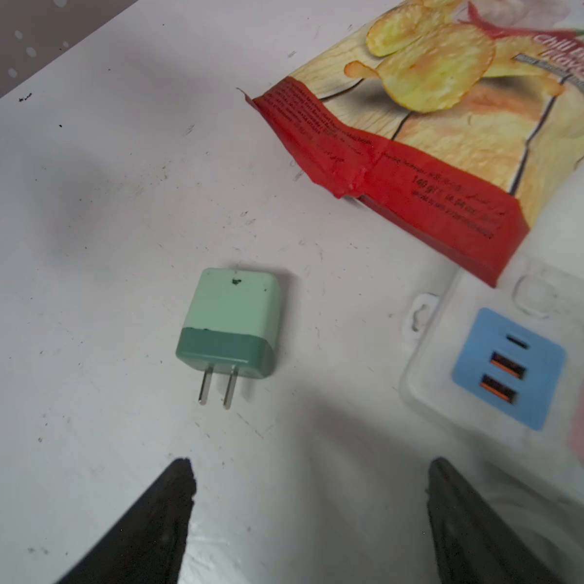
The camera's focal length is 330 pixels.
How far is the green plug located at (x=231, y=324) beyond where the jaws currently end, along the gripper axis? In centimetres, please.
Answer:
Approx. 6.6 centimetres.
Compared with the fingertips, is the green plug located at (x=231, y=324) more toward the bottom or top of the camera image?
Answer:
The green plug located at (x=231, y=324) is nearer the top of the camera image than the fingertips.
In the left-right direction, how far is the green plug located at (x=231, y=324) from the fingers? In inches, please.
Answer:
1.3 inches to the left or so.
